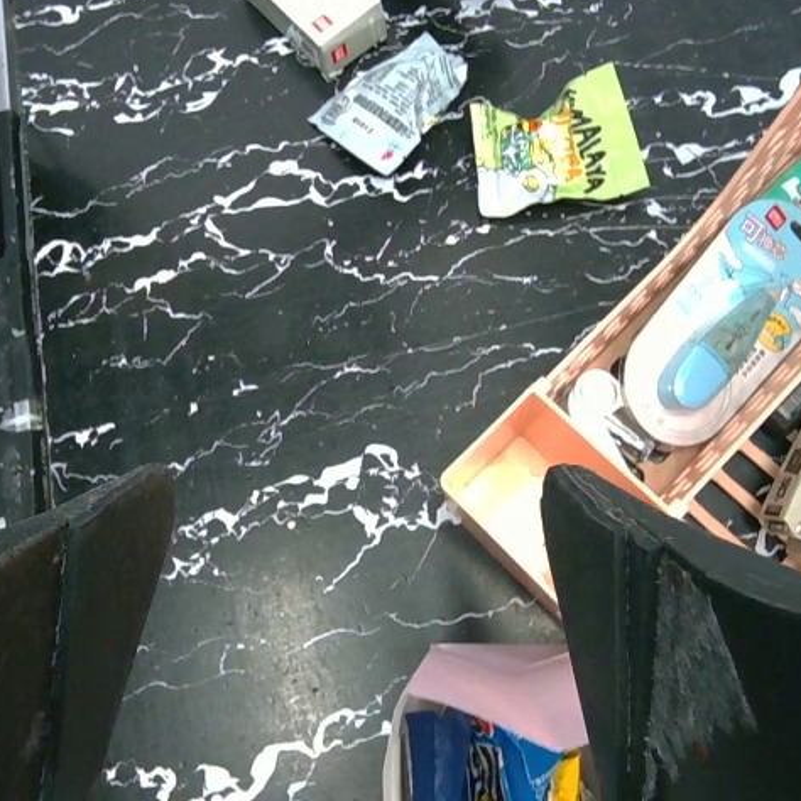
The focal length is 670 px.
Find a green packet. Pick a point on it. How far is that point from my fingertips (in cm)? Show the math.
Where the fingertips would meet: at (358, 476), depth ≈ 14.9 cm
Green packet: at (580, 151), depth ≈ 42.0 cm
Ahead = object depth - fingertip depth = 42.0 - 14.9 = 27.1 cm
Right of the fingertips ≈ 12.6 cm
Down from the fingertips ≈ -17.6 cm
Distance = √(ahead² + right² + down²) = √(27.1² + 12.6² + (-17.6)²) = 34.7 cm
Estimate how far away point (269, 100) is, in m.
0.475
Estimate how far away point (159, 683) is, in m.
0.373
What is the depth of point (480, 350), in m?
0.408
